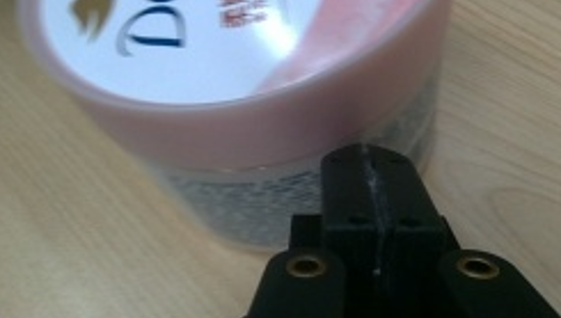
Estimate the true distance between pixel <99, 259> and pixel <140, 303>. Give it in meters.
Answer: 0.021 m
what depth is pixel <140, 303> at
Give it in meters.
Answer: 0.146 m
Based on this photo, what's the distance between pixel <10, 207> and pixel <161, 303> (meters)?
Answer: 0.069 m
